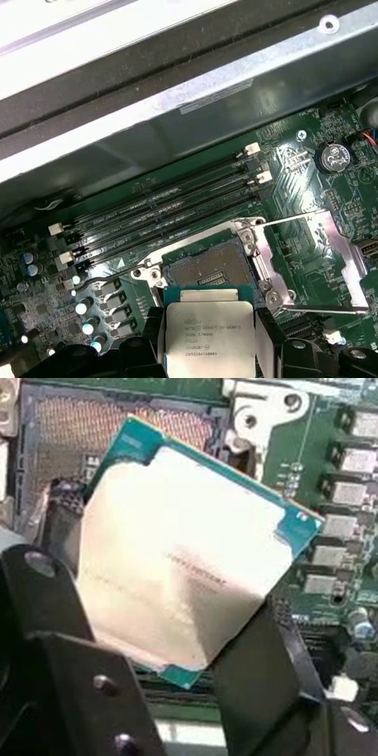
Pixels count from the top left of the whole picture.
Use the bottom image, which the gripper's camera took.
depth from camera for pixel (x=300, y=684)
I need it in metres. 0.134m
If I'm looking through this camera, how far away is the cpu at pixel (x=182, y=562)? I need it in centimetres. 14.9cm
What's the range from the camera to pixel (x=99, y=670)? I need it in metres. 0.091m
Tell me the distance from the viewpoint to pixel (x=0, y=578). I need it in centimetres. 10.9cm
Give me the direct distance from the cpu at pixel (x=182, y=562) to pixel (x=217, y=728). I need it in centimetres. 13.1cm
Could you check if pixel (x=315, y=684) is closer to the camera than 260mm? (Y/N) Y
